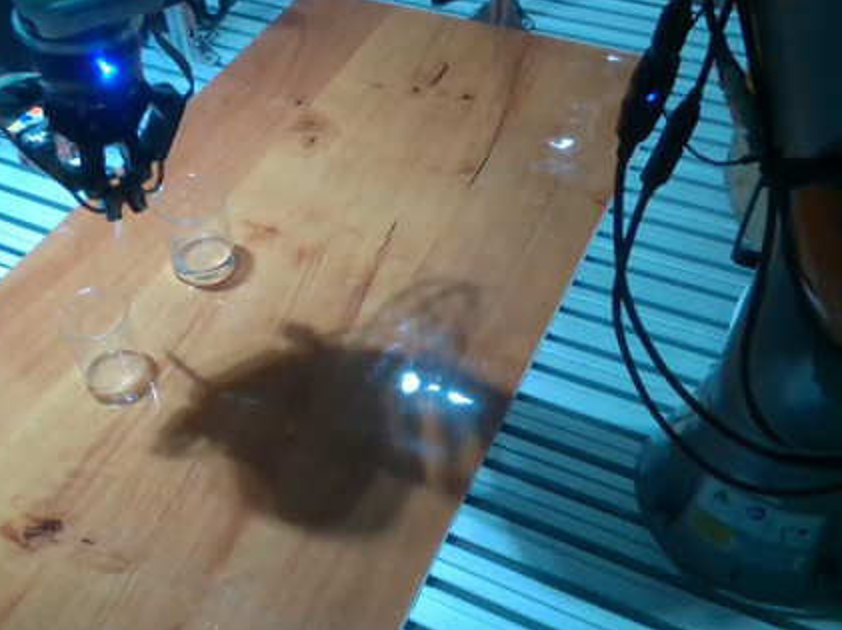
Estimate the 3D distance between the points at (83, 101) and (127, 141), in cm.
6.6
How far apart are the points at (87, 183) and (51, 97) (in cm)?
8.9
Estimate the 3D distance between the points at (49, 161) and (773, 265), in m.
0.519
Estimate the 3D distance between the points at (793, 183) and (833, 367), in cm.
11.6
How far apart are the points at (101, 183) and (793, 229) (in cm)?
51.3
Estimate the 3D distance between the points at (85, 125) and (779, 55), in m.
0.481
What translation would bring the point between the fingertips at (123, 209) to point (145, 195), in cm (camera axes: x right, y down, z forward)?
2.0, -1.1, -0.6
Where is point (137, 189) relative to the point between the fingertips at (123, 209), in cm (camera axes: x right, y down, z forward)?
1.7, -1.4, -2.0
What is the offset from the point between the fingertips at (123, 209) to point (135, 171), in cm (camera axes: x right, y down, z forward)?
1.9, -2.6, -3.6
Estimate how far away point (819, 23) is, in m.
0.448
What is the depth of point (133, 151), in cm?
73.7
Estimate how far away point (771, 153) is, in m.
0.507
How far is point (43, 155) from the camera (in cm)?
70.0
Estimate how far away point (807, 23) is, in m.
0.452
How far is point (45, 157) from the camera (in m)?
0.702
